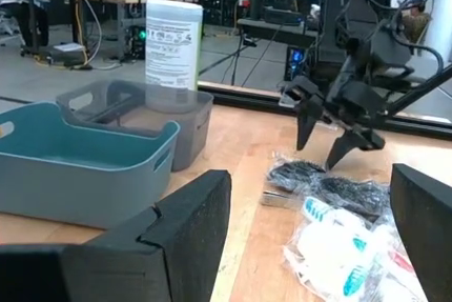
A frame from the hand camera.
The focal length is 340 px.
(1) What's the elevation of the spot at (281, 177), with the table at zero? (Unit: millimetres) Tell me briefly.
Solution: Its height is 16 mm.
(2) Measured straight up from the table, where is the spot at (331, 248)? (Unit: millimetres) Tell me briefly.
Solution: Its height is 23 mm.
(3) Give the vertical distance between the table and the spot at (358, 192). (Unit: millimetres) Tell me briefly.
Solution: It's 31 mm up.
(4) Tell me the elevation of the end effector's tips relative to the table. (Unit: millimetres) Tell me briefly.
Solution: The tips are 192 mm up.
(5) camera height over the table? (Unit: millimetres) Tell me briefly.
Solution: It's 245 mm up.
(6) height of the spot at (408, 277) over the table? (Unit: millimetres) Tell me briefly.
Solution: It's 20 mm up.
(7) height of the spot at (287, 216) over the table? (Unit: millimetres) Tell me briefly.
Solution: It's 0 mm up.
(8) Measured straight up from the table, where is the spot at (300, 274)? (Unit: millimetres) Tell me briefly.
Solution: It's 0 mm up.
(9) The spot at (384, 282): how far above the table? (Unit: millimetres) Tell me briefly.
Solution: Its height is 24 mm.
